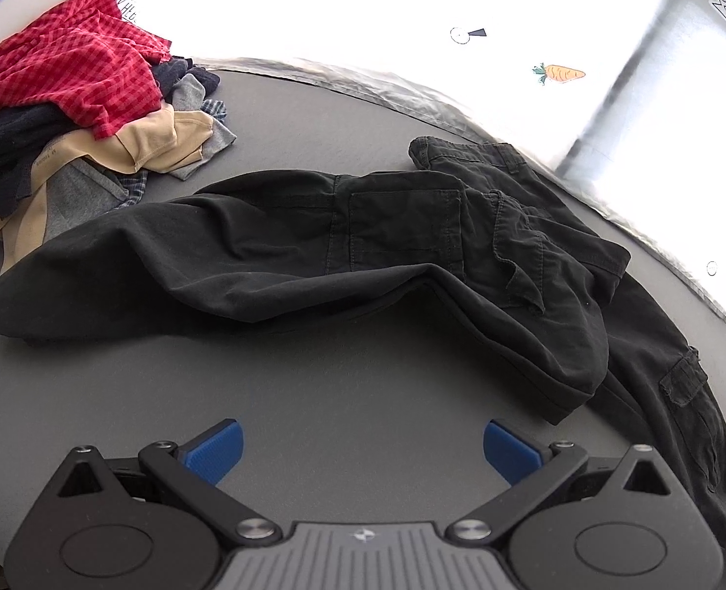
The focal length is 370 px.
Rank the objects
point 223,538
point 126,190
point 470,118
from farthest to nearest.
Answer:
1. point 470,118
2. point 126,190
3. point 223,538

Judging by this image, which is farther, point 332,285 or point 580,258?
point 580,258

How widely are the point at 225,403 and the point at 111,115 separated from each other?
302 mm

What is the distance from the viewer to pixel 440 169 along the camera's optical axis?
37.2 cm

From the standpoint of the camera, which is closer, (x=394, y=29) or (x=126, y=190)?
(x=126, y=190)

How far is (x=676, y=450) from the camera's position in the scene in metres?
0.23

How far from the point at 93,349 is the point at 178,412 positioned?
9.6cm

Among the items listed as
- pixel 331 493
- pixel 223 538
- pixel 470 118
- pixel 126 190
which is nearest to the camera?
pixel 223 538

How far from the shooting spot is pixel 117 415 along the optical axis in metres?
0.21

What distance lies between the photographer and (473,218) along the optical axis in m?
0.33

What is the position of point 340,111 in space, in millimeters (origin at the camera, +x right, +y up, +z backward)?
(-32, 253, -457)

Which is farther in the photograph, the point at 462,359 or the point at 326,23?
the point at 326,23

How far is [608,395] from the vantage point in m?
0.27

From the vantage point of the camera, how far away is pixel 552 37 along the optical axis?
0.39 meters

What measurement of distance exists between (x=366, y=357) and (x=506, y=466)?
0.17m

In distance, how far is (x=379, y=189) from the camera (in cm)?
32.1

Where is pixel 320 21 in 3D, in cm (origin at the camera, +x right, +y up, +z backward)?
(-7.7, 47.5, -49.9)

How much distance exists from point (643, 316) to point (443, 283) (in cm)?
24.8

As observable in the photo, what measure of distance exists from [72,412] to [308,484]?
0.19 meters

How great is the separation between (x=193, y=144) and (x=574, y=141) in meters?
0.51

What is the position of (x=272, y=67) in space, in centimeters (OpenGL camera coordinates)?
(-14.6, 36.7, -49.2)

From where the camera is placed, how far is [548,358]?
25.5 cm

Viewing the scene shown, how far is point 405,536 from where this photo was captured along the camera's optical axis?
53 mm
